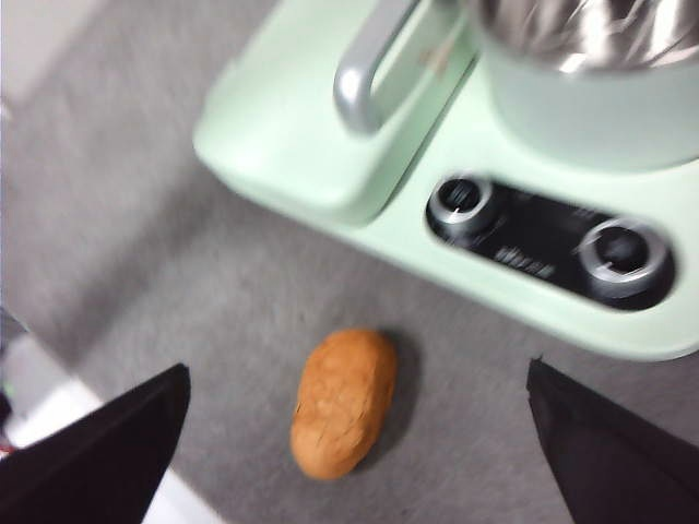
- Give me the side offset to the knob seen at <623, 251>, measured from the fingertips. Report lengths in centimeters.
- right 12.5 centimeters
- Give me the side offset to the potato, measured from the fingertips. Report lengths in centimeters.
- left 0.7 centimeters
